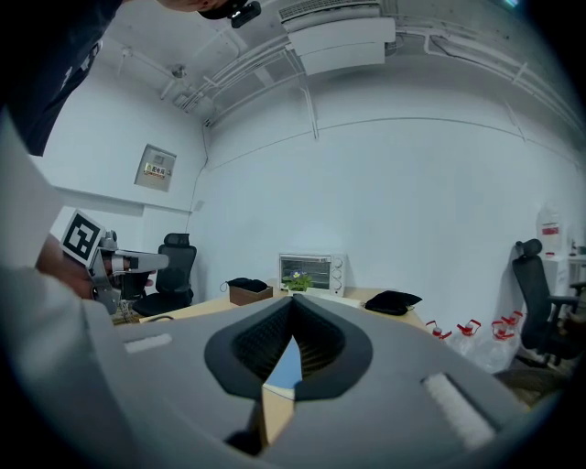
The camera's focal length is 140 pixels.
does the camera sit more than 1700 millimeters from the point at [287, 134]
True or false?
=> False
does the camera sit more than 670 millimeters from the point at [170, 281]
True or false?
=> True
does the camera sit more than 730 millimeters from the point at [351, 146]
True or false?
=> True
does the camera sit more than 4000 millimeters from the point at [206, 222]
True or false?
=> False
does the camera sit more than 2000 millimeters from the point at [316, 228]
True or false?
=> False
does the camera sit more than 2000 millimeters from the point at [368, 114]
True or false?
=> False
